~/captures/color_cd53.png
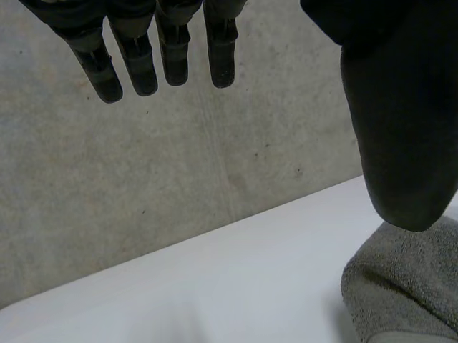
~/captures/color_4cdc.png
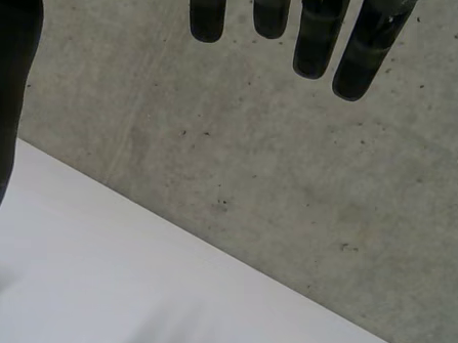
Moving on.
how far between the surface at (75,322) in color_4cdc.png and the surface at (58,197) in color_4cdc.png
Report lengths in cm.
25.7 centimetres

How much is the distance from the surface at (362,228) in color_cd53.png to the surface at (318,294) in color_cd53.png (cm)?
20.9 centimetres

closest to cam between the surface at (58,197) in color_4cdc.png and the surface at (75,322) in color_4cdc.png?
the surface at (75,322) in color_4cdc.png

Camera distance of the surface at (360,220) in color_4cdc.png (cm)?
64.2 centimetres

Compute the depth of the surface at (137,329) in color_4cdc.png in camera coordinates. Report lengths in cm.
42.7 centimetres

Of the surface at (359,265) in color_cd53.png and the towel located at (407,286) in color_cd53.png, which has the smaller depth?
the towel located at (407,286) in color_cd53.png

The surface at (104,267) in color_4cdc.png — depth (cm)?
49.0 centimetres

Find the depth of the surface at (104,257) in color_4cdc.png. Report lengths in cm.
50.9 centimetres

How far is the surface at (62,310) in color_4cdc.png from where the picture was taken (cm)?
39.9 centimetres

